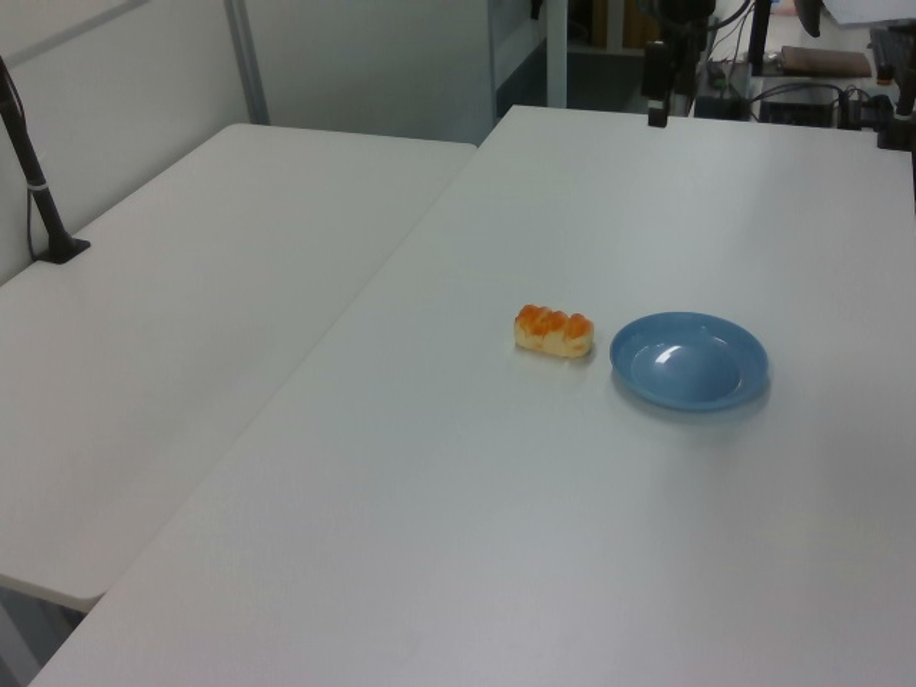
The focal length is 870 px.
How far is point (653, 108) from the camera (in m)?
0.985
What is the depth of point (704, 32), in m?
1.025
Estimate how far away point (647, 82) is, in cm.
95.4
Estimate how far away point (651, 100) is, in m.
0.980
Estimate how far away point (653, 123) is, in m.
1.004
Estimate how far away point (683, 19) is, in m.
0.931
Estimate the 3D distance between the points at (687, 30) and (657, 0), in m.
0.056
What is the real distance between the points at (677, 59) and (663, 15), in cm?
5.4
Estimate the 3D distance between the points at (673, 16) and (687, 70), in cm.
12.3
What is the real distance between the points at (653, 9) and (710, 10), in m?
0.060
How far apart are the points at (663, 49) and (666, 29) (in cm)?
3.3
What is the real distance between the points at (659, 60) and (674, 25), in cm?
4.2
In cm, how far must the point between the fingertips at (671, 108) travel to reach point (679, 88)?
4.4
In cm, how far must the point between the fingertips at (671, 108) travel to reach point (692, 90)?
4.4
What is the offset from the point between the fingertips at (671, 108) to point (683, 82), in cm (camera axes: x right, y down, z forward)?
1.9, -3.6, 1.9
